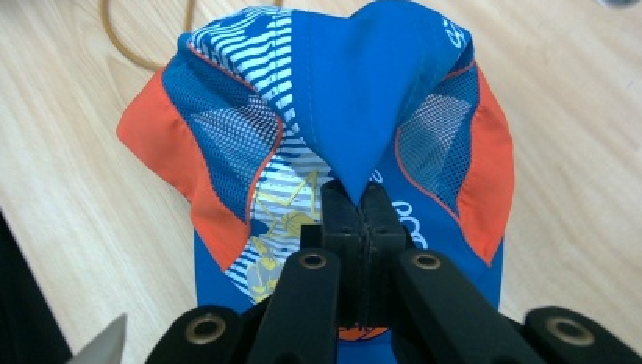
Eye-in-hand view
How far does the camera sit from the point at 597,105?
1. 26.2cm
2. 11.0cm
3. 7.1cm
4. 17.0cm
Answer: 1.
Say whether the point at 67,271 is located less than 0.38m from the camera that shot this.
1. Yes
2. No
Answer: 1.
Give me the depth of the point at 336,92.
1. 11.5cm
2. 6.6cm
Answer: 1.
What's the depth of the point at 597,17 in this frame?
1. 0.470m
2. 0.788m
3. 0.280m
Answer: 3.
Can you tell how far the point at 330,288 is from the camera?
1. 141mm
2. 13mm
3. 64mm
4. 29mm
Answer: 3.
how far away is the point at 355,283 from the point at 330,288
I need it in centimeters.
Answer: 2.0cm
